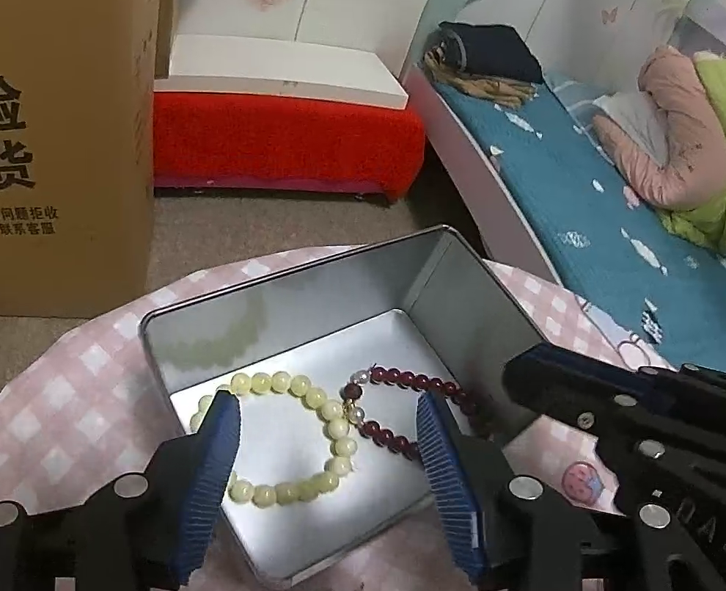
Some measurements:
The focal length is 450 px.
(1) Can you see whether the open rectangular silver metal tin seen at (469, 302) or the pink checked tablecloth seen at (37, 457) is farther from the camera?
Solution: open rectangular silver metal tin
